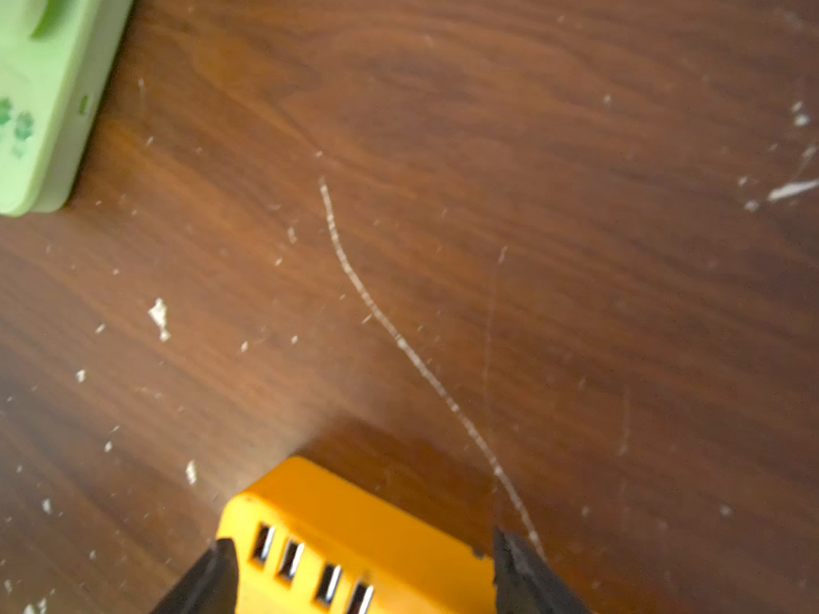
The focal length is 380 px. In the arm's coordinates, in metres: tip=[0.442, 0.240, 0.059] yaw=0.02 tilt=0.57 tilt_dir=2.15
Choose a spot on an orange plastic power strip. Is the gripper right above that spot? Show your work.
Orange plastic power strip: at (386, 528)
Going straight down, the gripper lands at: (370, 543)
Offset right in the image ≈ 0.002 m
Offset up in the image ≈ -0.001 m
Image right, in the arm's axes = (cos(yaw), sin(yaw)) = (cos(0.02), sin(0.02)) = (1.000, 0.020)
Image up, in the arm's axes = (-sin(yaw), cos(yaw)) = (-0.020, 1.000)
Move = offset right · image right + offset up · image up = 0.002 · (1.000, 0.020) + (-0.001) · (-0.020, 1.000) = (0.002, -0.001) m
New position = tip + move = (0.442, 0.240) + (0.002, -0.001) = (0.444, 0.239) m
Length of the move = √(0.002² + (-0.001)²) = 0.002 m
Lined up (within 0.02 m)? 0.002 < 0.02, so yes
